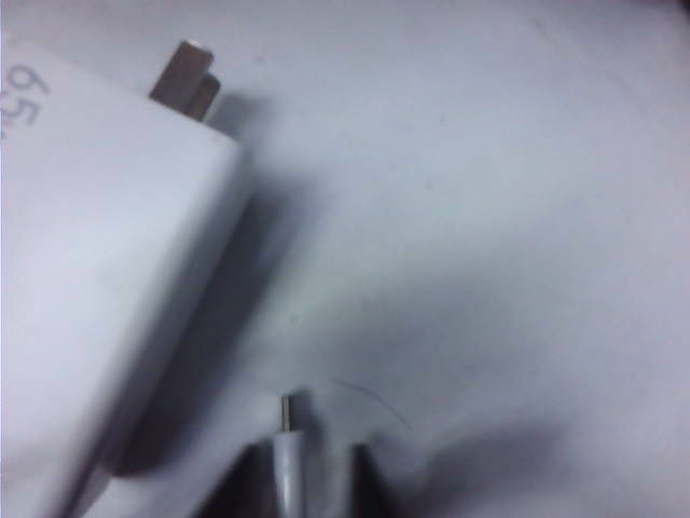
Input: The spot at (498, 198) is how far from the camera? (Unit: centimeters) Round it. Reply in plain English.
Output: The spot at (498, 198) sits 12cm from the camera.
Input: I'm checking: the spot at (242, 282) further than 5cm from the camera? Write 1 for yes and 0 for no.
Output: 1
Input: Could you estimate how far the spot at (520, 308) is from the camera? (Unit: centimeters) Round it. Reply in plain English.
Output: The spot at (520, 308) lies at roughly 12cm from the camera.
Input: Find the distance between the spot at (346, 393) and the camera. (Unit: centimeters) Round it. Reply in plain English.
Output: The spot at (346, 393) appears at a camera distance of 11cm.
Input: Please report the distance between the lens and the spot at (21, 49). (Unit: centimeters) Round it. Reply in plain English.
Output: Measured from the camera, the spot at (21, 49) is 7cm away.
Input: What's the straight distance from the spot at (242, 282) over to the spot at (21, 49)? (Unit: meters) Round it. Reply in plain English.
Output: distance from the spot at (242, 282) to the spot at (21, 49) is roughly 0.06m
